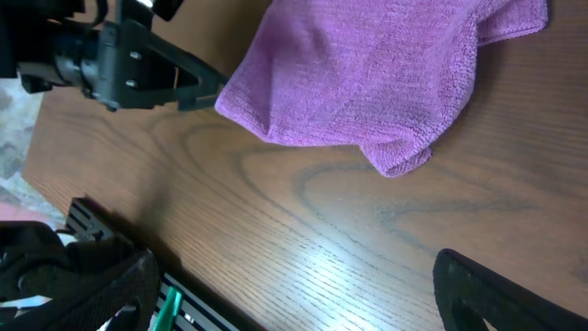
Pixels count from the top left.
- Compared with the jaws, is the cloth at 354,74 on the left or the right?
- Hmm, right.
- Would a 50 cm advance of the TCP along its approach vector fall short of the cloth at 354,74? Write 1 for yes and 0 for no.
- 0
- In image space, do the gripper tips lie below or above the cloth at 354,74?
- In the photo, the gripper tips are below the cloth at 354,74.
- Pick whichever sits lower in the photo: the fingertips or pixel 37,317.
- Pixel 37,317 is lower in the photo.
